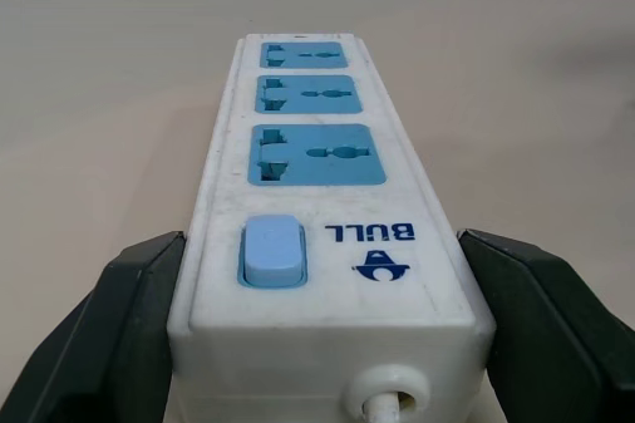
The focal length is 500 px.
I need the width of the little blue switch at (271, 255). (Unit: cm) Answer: 1.2 cm
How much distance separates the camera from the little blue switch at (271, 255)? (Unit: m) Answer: 0.091 m
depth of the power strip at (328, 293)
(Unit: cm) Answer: 8.8 cm
